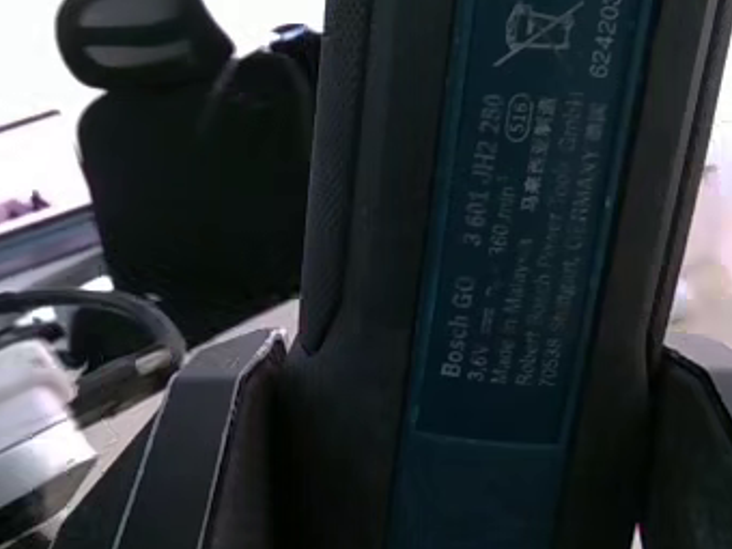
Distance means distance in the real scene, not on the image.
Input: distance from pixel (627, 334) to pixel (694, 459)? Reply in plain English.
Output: Looks like 0.5 inches.
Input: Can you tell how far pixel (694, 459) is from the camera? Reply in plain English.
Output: I'd estimate 2.7 inches.
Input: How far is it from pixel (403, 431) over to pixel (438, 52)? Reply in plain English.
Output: It comes to 1.3 inches.
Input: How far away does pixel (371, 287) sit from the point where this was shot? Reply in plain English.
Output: Estimated at 2.8 inches.
